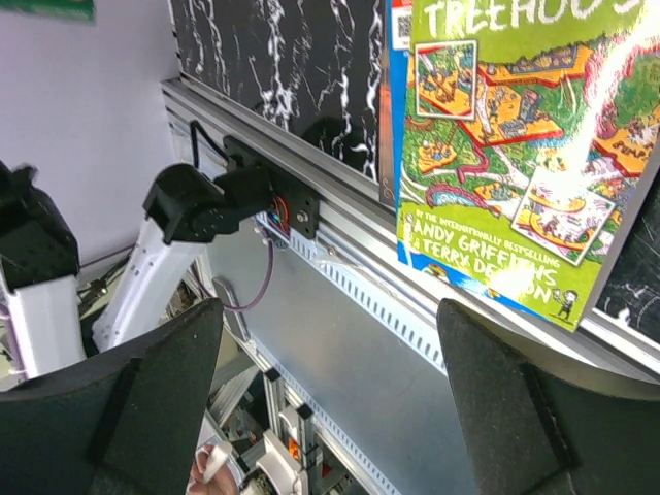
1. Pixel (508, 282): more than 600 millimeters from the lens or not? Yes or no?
no
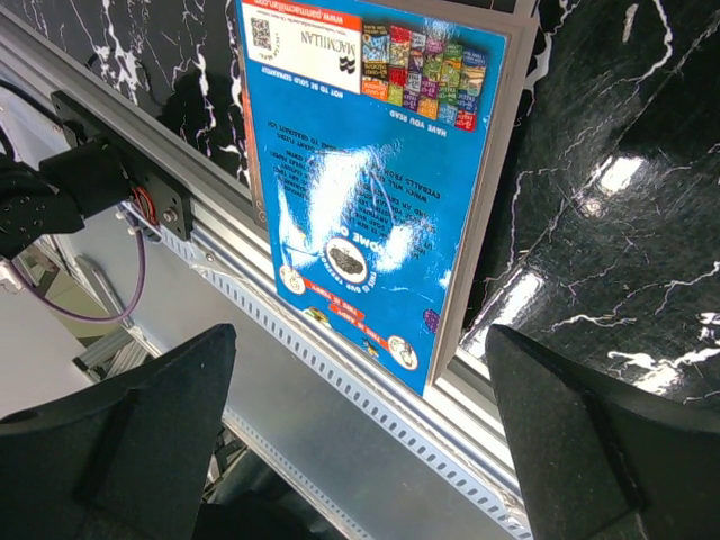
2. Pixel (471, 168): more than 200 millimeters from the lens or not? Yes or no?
no
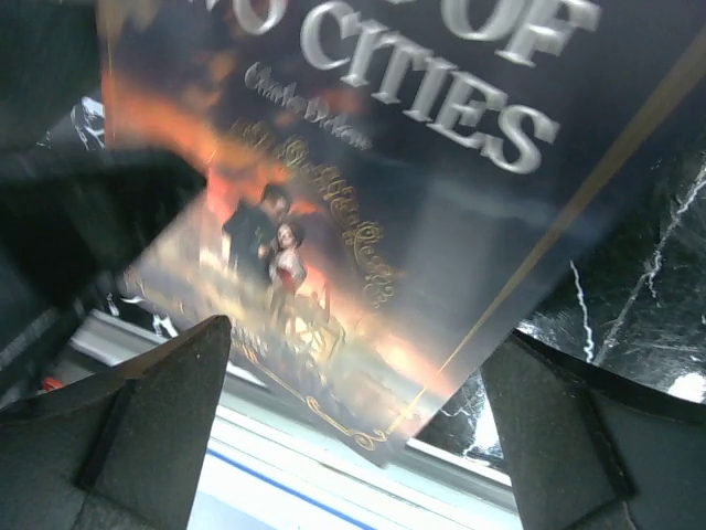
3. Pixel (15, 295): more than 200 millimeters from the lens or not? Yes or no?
no
